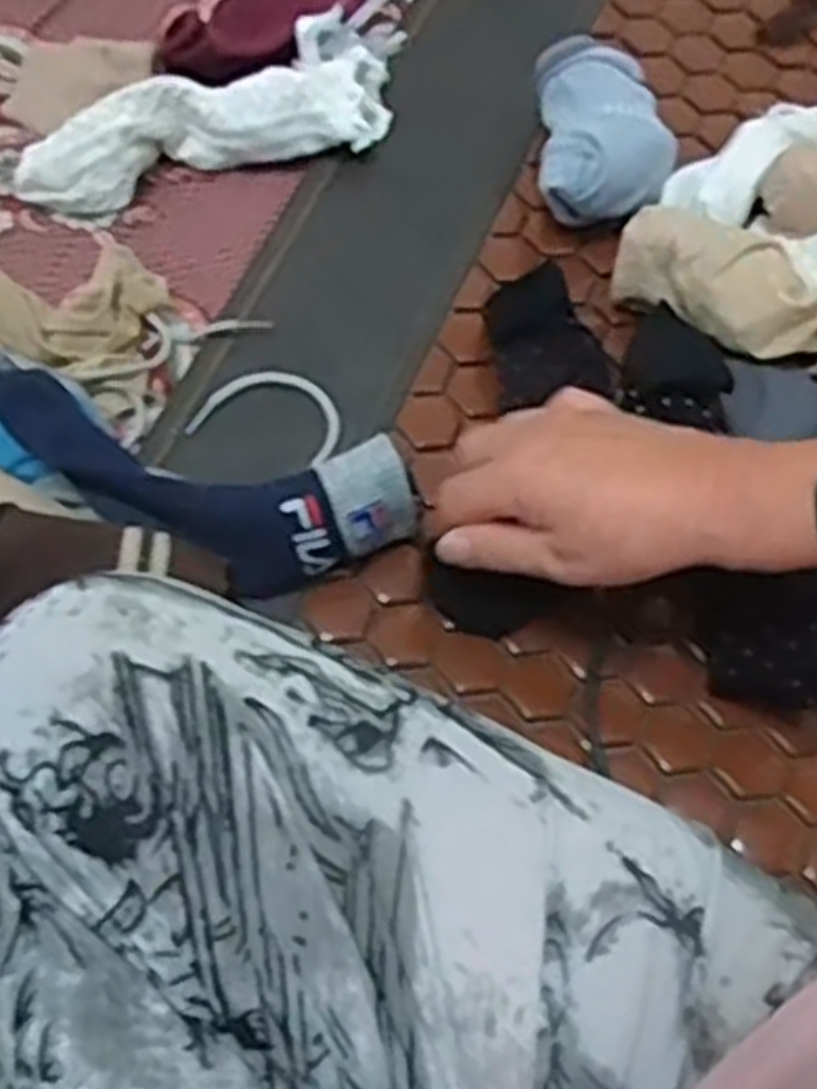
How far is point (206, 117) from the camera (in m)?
0.64
